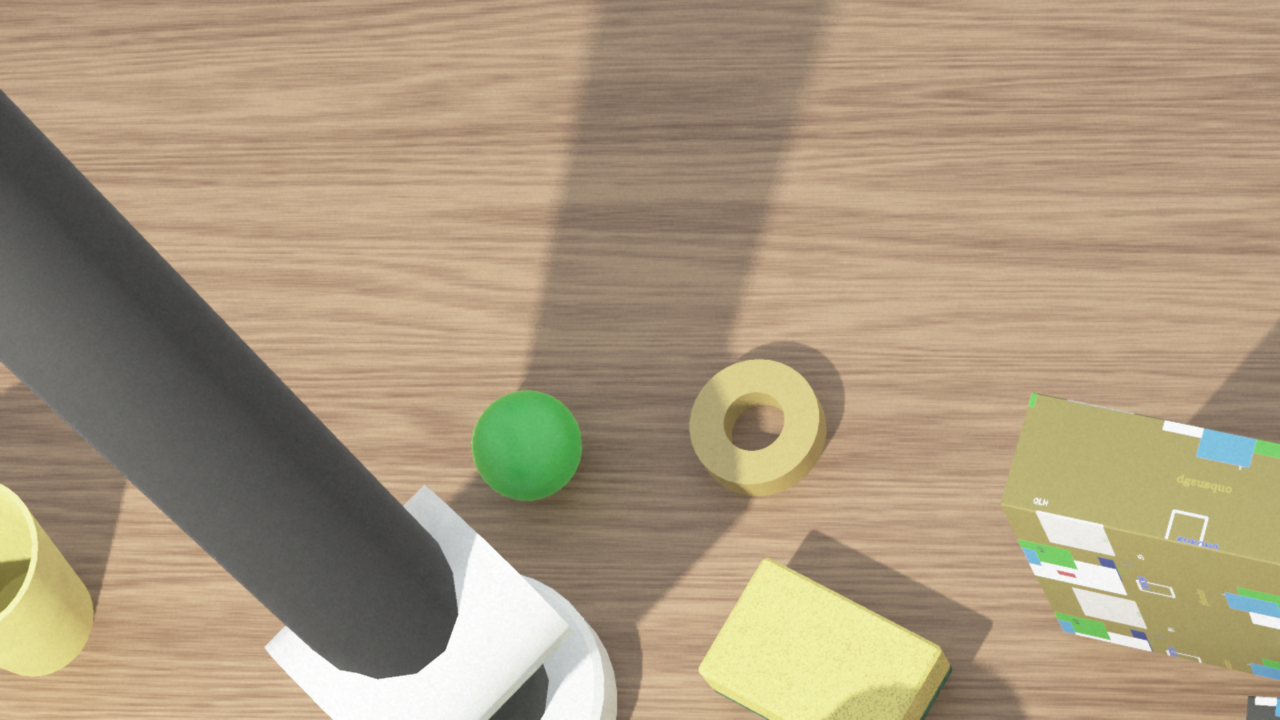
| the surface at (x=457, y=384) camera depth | 2.08 meters |
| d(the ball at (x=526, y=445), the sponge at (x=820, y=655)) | 0.19 meters |
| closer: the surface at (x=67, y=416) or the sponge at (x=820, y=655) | the surface at (x=67, y=416) |
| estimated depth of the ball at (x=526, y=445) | 2.00 meters |
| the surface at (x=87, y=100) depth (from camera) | 2.20 meters |
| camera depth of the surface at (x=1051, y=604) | 1.91 meters |
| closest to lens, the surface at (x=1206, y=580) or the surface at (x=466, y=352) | the surface at (x=1206, y=580) |
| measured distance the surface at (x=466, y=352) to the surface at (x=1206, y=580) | 0.47 meters |
